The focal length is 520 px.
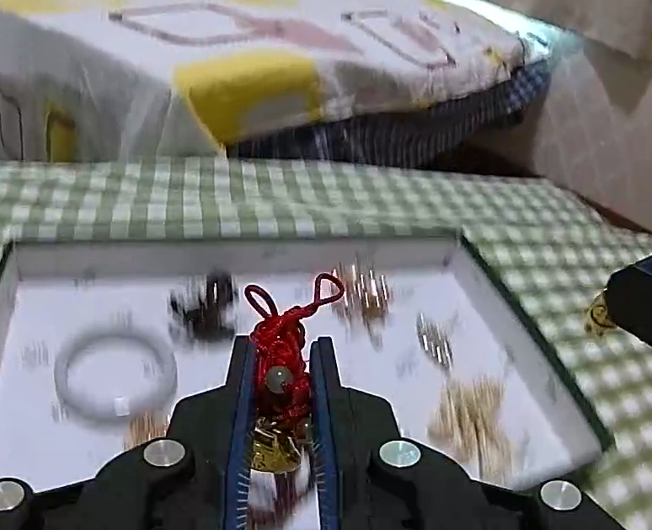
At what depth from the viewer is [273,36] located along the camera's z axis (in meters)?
0.685

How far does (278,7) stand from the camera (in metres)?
0.917

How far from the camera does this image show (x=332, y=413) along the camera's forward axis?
92mm

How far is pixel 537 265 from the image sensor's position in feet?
1.456

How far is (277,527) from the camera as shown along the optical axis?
0.216 metres

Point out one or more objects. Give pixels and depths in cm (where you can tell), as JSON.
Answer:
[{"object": "red knotted cord charm", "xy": [280, 335]}, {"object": "bed", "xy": [201, 45], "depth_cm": 59.2}, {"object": "white bangle", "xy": [115, 372]}]

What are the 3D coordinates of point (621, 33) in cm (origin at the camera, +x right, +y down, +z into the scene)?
(92.5, -68.4, 129.3)

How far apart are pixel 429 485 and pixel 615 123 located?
177.9cm

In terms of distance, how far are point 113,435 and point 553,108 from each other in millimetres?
1730

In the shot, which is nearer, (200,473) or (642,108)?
(200,473)

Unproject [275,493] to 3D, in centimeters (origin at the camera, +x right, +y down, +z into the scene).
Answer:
(-2.2, 10.9, 23.0)

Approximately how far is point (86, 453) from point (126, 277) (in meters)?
0.137

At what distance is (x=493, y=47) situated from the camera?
4.106ft

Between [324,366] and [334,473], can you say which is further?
[324,366]

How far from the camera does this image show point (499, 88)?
128.7 centimetres

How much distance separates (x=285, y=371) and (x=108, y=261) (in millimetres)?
243

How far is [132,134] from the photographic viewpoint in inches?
20.38

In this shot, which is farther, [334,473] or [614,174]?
[614,174]
